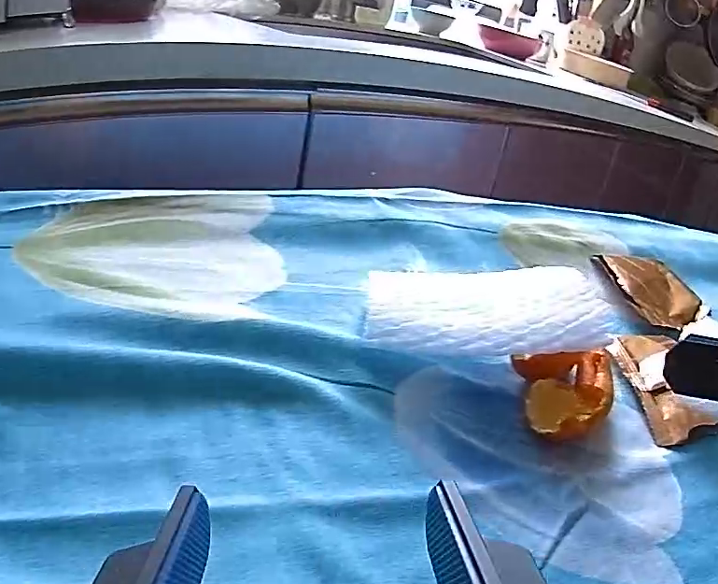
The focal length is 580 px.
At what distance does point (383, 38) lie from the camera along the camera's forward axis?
1110mm

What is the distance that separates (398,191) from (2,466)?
1.087ft

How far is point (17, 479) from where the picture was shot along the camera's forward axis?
0.532 feet

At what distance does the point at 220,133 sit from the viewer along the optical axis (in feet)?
1.935

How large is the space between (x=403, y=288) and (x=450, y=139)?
54.0cm

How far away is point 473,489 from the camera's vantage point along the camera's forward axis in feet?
0.682

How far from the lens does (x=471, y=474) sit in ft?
0.706

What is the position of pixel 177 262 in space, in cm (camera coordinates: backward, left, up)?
(-30.5, 9.9, 1.8)

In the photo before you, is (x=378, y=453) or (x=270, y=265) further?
(x=270, y=265)

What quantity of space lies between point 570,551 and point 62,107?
21.25 inches

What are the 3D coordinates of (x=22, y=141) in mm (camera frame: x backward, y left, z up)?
(-473, 317, 153)

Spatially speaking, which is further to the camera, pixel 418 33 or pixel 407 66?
pixel 418 33

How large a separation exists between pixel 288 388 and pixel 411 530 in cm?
7.9

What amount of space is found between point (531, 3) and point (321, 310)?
5.511 ft

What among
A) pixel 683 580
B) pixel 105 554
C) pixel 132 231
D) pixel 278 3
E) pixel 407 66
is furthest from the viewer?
pixel 278 3

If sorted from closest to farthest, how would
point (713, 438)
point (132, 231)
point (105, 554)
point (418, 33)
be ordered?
point (105, 554), point (713, 438), point (132, 231), point (418, 33)

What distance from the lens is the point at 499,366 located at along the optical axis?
280 millimetres

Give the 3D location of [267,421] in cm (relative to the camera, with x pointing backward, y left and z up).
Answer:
(-21.8, 3.5, -5.0)

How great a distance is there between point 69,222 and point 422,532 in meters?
0.266

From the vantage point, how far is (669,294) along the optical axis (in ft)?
1.248

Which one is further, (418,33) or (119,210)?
(418,33)

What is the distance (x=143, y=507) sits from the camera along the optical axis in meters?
0.167

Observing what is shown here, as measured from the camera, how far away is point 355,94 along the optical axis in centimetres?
66.1
